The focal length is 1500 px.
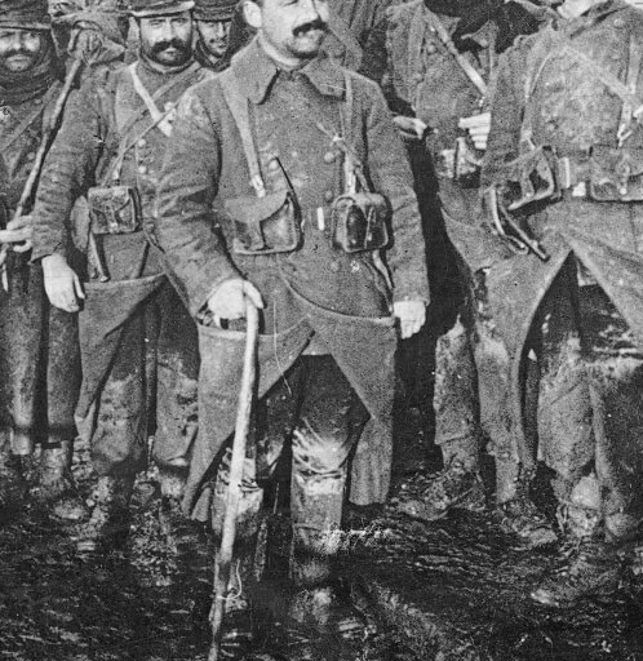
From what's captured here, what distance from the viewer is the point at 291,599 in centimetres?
454

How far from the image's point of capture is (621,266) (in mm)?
4427

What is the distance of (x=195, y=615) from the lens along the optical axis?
14.7 feet

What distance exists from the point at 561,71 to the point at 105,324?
5.71 ft

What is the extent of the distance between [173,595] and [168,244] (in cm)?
107

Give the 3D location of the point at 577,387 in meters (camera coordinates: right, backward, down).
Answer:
(0.79, -4.62, 0.18)

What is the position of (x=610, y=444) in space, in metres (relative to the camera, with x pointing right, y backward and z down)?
(0.87, -4.54, 0.34)

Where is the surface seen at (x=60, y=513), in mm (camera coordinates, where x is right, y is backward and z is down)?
(-887, -5216, 617)

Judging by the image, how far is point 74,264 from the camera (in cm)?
503

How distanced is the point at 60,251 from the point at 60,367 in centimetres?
53

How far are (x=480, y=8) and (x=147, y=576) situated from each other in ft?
6.81

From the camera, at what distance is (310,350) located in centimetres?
441

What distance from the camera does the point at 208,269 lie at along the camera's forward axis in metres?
4.32

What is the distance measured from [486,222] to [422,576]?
1.09 meters

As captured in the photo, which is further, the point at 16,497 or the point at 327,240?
the point at 16,497

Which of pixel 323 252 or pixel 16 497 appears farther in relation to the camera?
pixel 16 497

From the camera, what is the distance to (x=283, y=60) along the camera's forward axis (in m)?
4.34

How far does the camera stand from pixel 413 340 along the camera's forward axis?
16.1ft

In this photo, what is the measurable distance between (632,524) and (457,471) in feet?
2.55

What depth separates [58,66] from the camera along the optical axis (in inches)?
200
